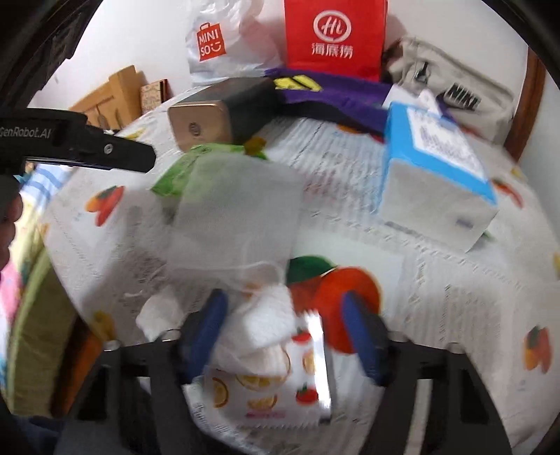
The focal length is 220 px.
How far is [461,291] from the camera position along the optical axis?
0.115 meters

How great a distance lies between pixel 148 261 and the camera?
135 mm

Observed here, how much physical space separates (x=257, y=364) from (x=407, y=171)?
0.450 ft

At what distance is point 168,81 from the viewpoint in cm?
61.5

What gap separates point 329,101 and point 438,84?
1.078ft

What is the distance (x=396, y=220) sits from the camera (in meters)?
0.143

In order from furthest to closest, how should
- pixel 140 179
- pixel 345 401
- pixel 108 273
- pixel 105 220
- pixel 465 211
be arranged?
pixel 140 179 → pixel 105 220 → pixel 108 273 → pixel 465 211 → pixel 345 401

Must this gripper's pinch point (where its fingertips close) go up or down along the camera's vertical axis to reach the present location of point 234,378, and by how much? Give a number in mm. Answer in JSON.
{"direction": "down", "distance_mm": 37}

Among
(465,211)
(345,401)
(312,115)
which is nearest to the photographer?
(345,401)

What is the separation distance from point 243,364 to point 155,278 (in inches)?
3.25

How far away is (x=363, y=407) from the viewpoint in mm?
81

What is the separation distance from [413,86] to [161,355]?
0.570m

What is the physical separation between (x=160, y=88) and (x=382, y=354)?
1002mm

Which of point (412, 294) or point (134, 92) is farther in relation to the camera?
point (134, 92)

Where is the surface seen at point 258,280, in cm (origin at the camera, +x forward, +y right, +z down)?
(12.6, -1.6, 2.6)

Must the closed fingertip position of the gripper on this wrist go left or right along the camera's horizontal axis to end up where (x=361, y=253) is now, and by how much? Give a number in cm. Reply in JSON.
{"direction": "right", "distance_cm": 5.0}

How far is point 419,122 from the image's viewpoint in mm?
146

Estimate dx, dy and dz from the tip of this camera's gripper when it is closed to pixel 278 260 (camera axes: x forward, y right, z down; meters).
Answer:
(0.006, -0.005, -0.022)

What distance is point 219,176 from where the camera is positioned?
15.3 cm

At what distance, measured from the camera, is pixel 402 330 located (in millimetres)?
106

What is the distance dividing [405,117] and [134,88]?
1044mm

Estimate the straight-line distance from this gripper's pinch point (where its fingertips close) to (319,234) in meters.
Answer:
0.049

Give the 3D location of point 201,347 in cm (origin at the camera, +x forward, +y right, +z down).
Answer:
(7.3, -3.3, 4.3)

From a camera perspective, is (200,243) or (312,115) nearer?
(200,243)

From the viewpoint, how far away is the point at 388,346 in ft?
0.221

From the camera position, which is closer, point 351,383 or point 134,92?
point 351,383

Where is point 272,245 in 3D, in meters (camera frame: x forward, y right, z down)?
(0.142, -0.008, 0.005)
